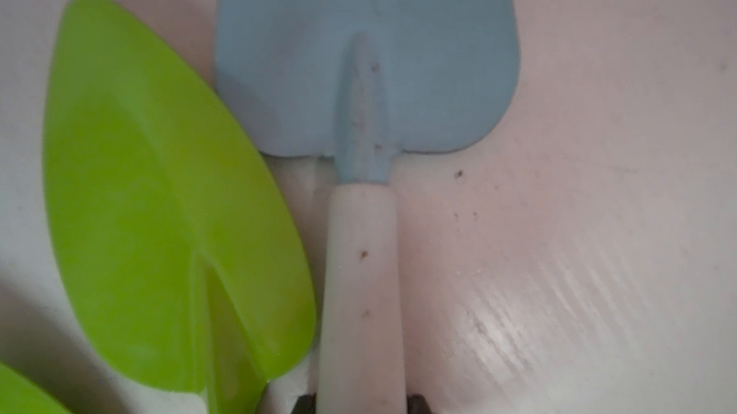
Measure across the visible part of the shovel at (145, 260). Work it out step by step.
Physical size ≈ 7.0 cm
Opposite edges: (74, 311), (269, 173)
Size in pixels = sqrt((269 - 74)^2 + (311 - 173)^2) = 239 px
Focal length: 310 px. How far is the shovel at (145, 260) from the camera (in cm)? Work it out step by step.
Depth = focal length * physical size / size in pixels = 310 * 7.0 / 239 = 9.1 cm
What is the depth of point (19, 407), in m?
0.10
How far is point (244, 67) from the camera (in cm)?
8.1
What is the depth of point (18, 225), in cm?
9.7
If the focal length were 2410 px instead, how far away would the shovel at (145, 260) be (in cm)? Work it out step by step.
Depth = focal length * physical size / size in pixels = 2410 * 7.0 / 239 = 70.6 cm
